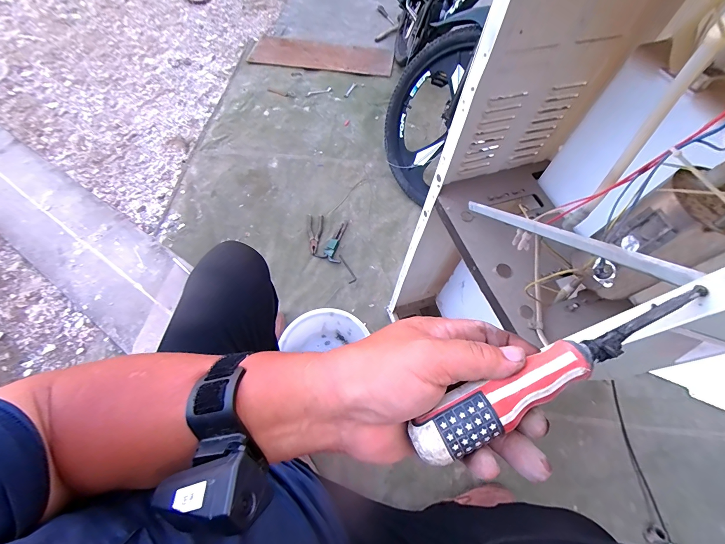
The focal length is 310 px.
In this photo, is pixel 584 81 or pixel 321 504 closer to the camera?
pixel 321 504

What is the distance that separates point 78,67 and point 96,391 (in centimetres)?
256.2

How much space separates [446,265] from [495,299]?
39.0 cm

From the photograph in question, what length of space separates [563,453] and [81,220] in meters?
1.727

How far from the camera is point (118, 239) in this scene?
1.124m

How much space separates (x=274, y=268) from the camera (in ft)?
3.458

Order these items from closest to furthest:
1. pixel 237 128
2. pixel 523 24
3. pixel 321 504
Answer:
pixel 523 24, pixel 321 504, pixel 237 128

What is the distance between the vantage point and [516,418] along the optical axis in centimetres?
17.8

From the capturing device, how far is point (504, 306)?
40.0 centimetres

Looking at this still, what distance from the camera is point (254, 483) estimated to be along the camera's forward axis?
175mm

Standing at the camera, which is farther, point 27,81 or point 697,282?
point 27,81

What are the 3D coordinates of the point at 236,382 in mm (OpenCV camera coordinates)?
(-83, 72, 205)

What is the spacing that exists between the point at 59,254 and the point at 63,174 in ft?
1.541

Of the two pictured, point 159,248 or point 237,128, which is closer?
point 159,248

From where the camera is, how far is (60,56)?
6.302ft

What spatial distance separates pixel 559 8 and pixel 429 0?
3.449ft

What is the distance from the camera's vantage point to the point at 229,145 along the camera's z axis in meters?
1.354

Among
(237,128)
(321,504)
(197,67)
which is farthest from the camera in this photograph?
(197,67)

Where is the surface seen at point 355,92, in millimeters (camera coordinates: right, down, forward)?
(-32, -841, 1470)

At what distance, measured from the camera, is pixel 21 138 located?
1469mm

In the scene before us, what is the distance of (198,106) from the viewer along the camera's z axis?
1.482m

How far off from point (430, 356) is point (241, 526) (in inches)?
5.14

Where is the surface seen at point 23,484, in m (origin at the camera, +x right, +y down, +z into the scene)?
(-0.196, 0.123, 0.181)
